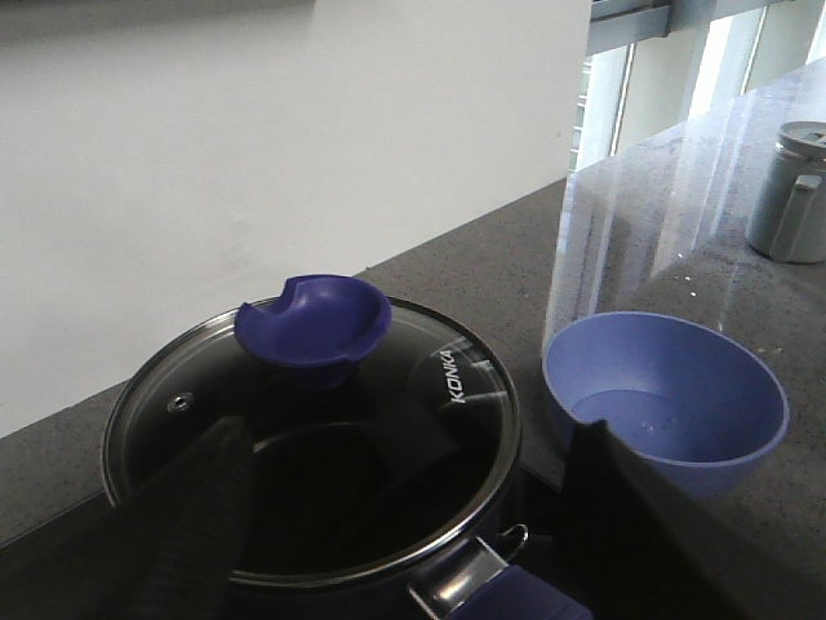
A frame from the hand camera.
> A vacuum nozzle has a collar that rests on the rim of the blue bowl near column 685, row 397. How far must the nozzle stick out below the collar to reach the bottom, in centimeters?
5.9
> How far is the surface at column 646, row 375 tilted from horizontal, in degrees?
65
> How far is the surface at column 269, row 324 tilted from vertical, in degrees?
67
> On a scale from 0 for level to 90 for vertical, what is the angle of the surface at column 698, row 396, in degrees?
62
